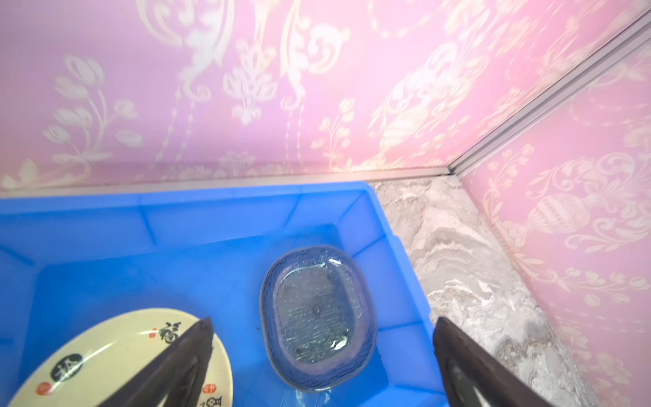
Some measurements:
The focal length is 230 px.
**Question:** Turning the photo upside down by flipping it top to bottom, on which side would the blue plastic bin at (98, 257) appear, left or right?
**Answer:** Left.

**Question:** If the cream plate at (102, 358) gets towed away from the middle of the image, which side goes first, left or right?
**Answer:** Left.

